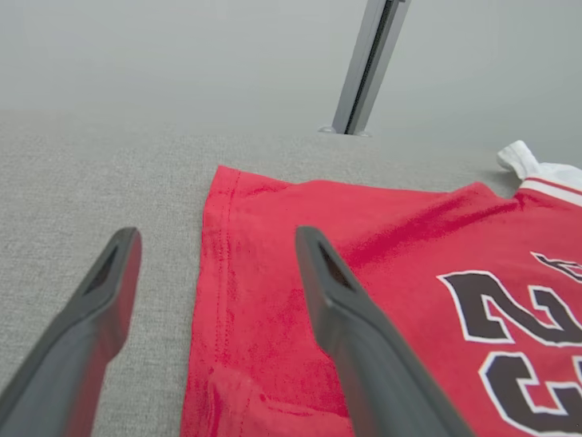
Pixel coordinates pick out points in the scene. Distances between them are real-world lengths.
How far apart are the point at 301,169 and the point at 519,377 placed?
206 mm

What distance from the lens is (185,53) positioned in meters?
0.660

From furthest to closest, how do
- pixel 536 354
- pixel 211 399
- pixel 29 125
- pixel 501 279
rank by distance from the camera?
pixel 29 125
pixel 501 279
pixel 536 354
pixel 211 399

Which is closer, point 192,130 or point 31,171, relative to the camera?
point 31,171

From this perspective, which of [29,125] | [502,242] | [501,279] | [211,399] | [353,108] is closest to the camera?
[211,399]

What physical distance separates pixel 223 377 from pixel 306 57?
647mm

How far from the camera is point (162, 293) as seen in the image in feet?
0.653

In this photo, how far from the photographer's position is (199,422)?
151 millimetres

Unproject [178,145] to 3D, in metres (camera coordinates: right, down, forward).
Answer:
(-0.102, -0.068, 0.344)

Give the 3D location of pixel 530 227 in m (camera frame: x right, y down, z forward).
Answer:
(0.174, 0.006, 0.311)

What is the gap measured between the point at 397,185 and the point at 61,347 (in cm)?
31.4

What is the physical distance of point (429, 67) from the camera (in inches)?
29.10

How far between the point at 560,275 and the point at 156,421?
0.258m

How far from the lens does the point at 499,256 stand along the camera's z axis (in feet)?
0.900

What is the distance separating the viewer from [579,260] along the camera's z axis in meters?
0.292

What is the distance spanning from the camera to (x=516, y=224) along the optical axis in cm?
31.1

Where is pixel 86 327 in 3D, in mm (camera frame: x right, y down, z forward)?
(-39, 21, 69)

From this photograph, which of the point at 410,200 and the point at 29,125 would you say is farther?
the point at 29,125

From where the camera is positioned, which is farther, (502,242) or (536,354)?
(502,242)

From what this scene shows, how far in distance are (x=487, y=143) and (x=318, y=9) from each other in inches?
17.32

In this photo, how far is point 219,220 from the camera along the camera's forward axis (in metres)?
0.243

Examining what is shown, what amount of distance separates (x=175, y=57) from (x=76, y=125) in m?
0.370

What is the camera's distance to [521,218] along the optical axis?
0.319 metres
